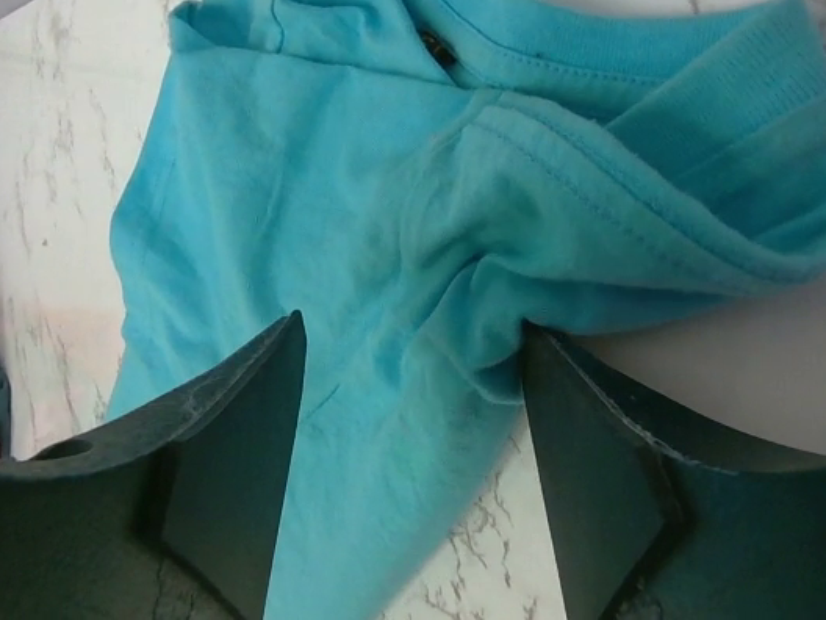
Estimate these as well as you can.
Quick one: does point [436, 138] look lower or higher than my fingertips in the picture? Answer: Higher
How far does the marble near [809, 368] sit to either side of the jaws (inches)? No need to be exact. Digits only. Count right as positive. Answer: 3
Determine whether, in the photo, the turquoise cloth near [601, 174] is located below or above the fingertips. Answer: Above
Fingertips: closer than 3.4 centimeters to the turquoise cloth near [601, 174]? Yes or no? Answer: No
